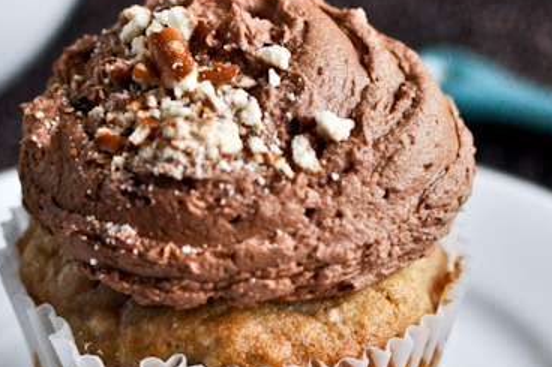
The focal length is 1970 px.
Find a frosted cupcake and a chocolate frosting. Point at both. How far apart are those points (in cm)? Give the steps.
Frosted cupcake: at (239, 246), depth ≈ 28.3 cm
Chocolate frosting: at (245, 147), depth ≈ 28.6 cm
Offset in the image plane ≈ 1.4 cm
Depth offset = 28.6 − 28.3 = 0.3 cm
Total distance = √(offset in the image plane² + depth offset²) = √(1.4² + 0.3²) = 1.4 cm
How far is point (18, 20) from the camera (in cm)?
38.6
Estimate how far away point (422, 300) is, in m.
0.31
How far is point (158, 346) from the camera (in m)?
0.29
